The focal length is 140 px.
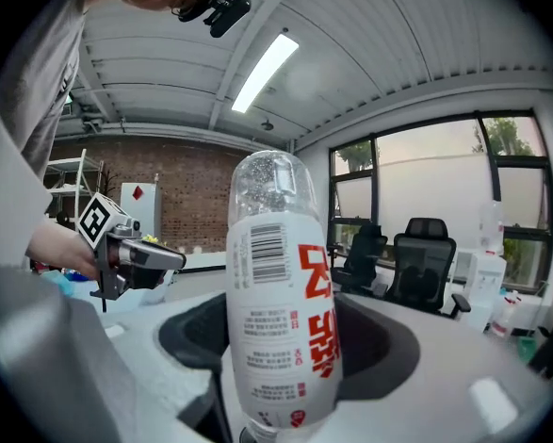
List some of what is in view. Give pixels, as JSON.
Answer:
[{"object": "bottle", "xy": [280, 312]}]

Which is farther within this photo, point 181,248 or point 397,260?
point 181,248

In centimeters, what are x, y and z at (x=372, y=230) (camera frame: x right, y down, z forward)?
(136.8, 12.7, 177.1)

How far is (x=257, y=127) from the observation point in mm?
2649

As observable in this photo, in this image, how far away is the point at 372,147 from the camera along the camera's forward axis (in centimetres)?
194.0

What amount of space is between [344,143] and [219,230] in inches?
120.67

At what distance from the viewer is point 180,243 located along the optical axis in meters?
2.433

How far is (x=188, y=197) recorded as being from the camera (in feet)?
8.142

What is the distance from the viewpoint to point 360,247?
1803 millimetres

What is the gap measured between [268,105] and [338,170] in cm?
179.0

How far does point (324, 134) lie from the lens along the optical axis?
7.826ft

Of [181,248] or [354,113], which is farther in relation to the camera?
[181,248]

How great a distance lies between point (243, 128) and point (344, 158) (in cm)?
216.9

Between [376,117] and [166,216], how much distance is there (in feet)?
12.846

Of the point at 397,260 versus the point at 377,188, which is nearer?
the point at 397,260

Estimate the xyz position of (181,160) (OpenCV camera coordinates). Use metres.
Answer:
(-1.825, -1.150, 2.348)

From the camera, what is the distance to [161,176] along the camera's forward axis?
2.188 m

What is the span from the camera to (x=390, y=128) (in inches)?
64.98
